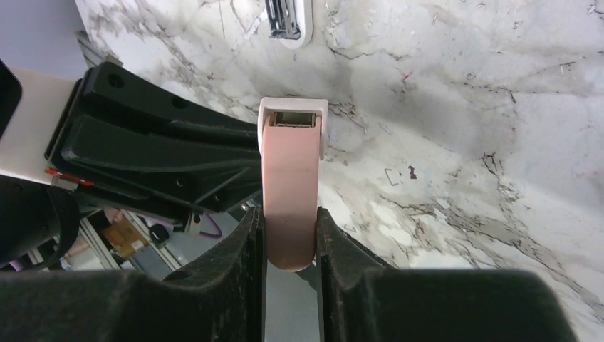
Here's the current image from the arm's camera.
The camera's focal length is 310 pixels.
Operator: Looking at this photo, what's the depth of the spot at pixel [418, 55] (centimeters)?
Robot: About 16.0 cm.
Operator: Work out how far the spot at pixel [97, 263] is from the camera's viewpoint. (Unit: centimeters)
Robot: About 196.3 cm.
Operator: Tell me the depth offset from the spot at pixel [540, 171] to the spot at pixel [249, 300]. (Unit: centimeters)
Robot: About -5.5 cm.
